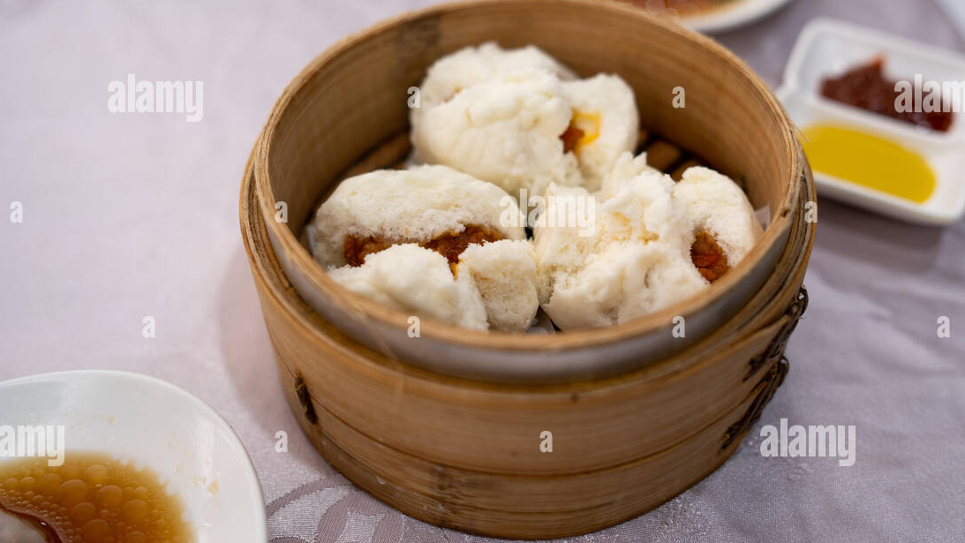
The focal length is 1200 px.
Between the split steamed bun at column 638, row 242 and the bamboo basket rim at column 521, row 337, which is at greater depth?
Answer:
The split steamed bun, it's more distant.
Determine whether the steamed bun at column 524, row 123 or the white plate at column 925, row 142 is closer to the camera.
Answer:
That would be the steamed bun.
